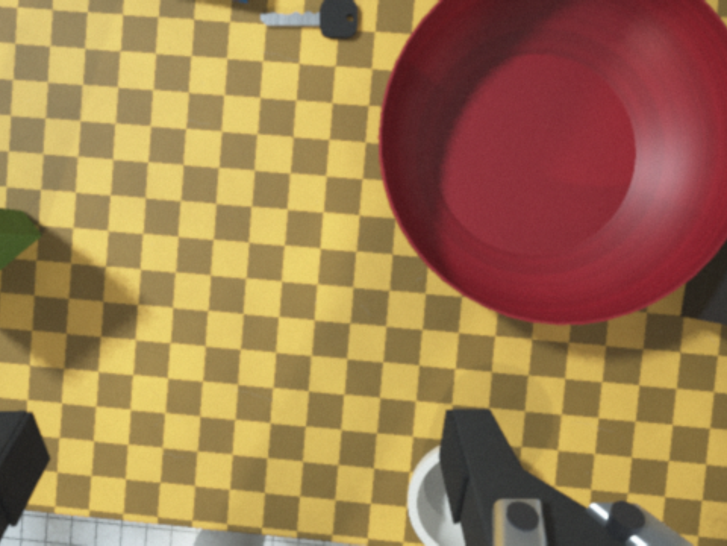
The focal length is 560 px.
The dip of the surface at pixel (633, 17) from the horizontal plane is 52°.
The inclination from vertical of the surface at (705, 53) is 19°.
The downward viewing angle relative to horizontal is 88°.
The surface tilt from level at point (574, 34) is 35°.
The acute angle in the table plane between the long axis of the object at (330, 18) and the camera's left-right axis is 2°.
